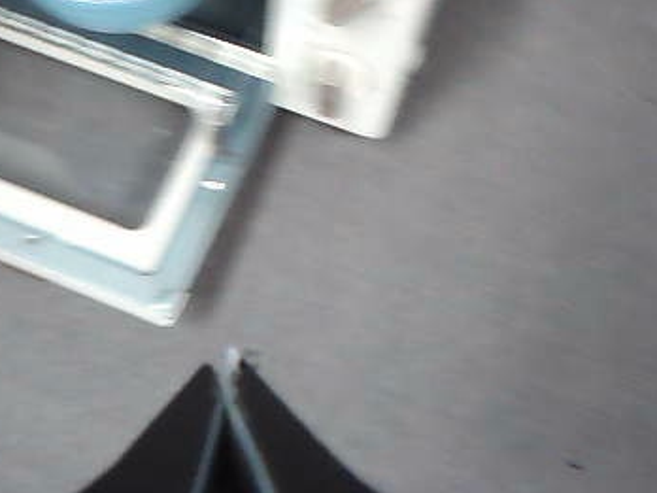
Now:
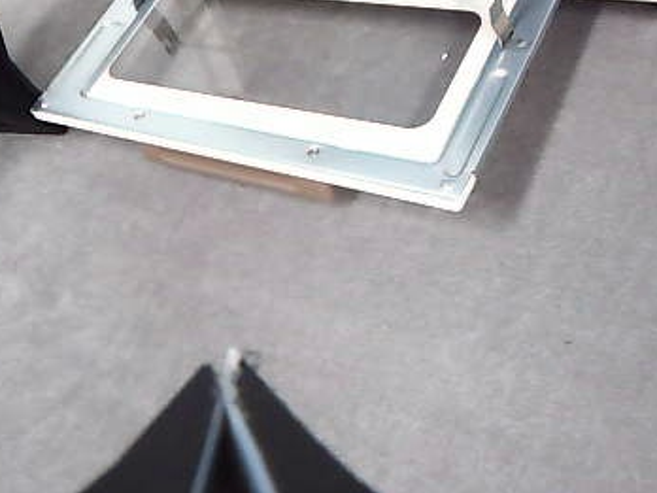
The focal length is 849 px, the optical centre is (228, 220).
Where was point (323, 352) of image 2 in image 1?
[27, 438]
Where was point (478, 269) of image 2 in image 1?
[176, 363]
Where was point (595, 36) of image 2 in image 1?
[295, 141]
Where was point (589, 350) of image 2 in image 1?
hidden
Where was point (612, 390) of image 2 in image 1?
hidden
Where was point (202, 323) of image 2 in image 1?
out of view
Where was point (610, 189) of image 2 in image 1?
[292, 298]
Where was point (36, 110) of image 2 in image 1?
out of view
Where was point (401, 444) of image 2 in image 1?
out of view
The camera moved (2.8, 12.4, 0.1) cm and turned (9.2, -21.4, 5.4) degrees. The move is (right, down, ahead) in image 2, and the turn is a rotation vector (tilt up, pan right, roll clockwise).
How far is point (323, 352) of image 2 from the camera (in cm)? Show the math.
Same point in image 1: (27, 438)
Lens distortion: small
With the camera's turn undone = (27, 438) rotated by (-9.2, 21.4, -5.4) degrees = (376, 592)
Disparity in y = 592 - 352 = 240 px
Pixels from centre = 592 - 220 = 372 px
Depth = (focal length * move down - pixels from centre * move ahead) / disparity = (849 * 12.4 - 372 * 0.1) / 240 = (10527.6 - 37.2) / 240 = 10490.4 / 240 = 43.7 cm
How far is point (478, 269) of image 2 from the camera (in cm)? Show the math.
Same point in image 1: (176, 363)
Lens distortion: small
With the camera's turn undone = (176, 363) rotated by (-9.2, 21.4, -5.4) degrees = (530, 510)
Disparity in y = 510 - 269 = 241 px
Pixels from centre = 510 - 220 = 290 px
Depth = (focal length * move down - pixels from centre * move ahead) / disparity = (849 * 12.4 - 290 * 0.1) / 241 = (10527.6 - 29) / 241 = 10498.6 / 241 = 43.6 cm
